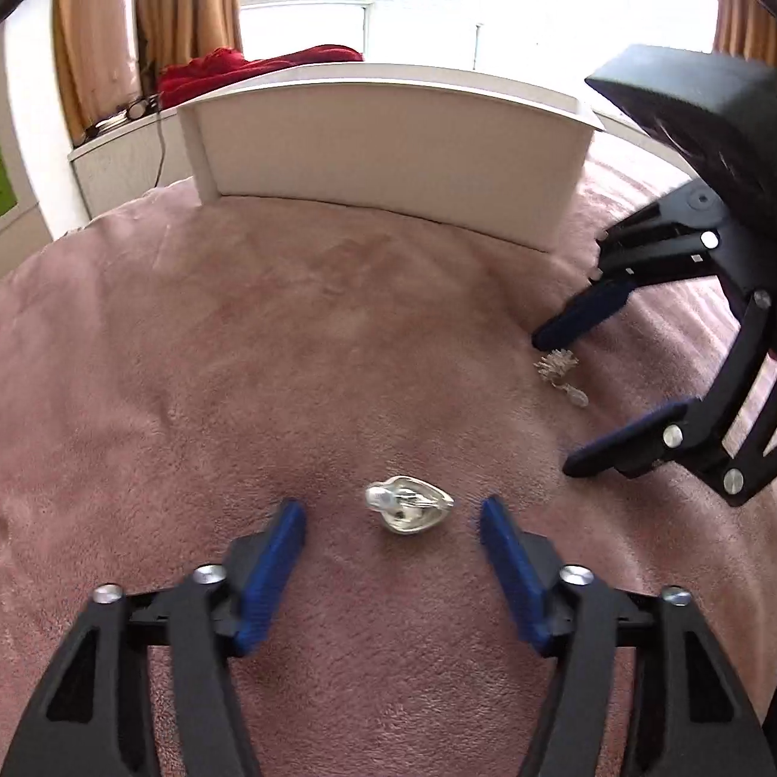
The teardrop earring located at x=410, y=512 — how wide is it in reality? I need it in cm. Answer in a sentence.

For the teardrop earring located at x=410, y=512, the width is 2.6 centimeters.

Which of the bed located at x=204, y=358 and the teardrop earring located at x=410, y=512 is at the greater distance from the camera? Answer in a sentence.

Of the bed located at x=204, y=358 and the teardrop earring located at x=410, y=512, the more remote from the camera is the bed.

